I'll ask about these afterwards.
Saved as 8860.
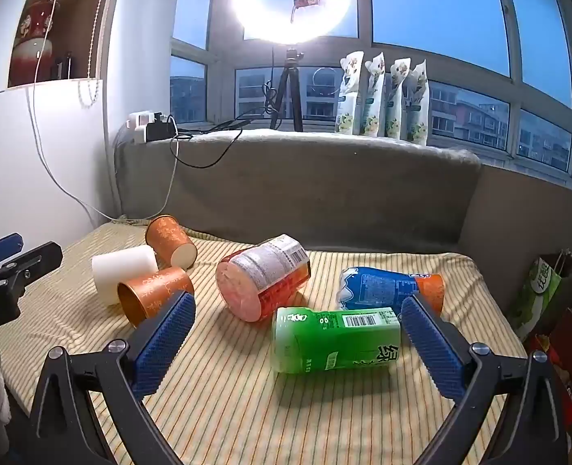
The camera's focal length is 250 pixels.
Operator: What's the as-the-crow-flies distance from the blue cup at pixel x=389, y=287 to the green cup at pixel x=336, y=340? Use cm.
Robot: I'd say 9.5cm.
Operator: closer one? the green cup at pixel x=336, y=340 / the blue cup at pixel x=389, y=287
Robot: The green cup, by the look of it.
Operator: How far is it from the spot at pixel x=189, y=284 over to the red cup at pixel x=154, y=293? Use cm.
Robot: Just about 5.4cm.
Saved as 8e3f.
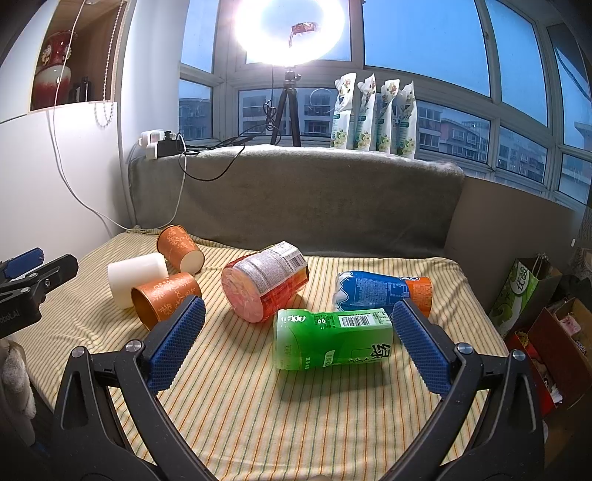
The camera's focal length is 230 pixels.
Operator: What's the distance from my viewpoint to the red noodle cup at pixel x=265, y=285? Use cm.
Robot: That's 25.2cm.
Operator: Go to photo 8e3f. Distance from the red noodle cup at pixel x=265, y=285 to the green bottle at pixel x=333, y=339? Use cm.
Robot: Approximately 9.8cm.
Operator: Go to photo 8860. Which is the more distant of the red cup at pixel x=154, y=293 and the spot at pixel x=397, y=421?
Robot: The red cup at pixel x=154, y=293 is farther.
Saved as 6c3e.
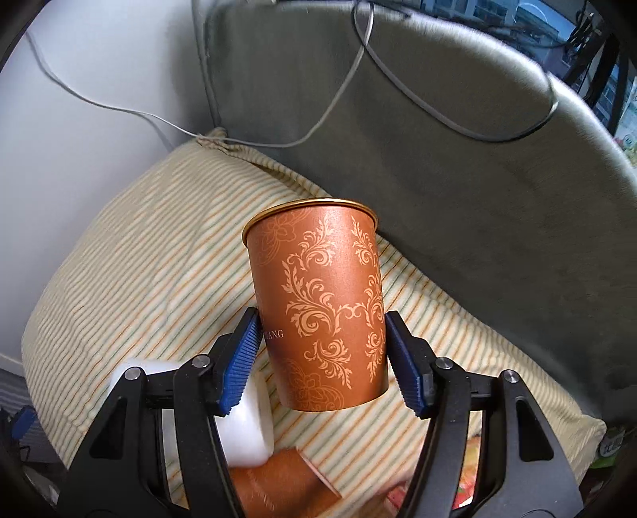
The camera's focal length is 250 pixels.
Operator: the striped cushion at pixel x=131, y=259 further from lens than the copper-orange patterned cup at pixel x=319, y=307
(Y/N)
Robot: Y
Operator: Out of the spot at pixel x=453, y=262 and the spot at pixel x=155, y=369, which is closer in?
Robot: That's the spot at pixel x=155, y=369.
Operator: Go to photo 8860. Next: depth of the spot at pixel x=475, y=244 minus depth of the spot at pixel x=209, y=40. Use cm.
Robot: Looks like -52.4cm.
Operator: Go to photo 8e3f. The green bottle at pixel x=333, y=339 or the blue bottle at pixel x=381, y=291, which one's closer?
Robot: The green bottle, I think.
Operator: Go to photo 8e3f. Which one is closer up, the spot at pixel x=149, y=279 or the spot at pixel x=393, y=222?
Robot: The spot at pixel x=149, y=279 is nearer.
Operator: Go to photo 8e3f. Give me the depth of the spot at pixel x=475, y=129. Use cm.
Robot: 94.4cm or so.
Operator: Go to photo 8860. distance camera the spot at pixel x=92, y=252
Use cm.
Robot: Its depth is about 41.1cm.
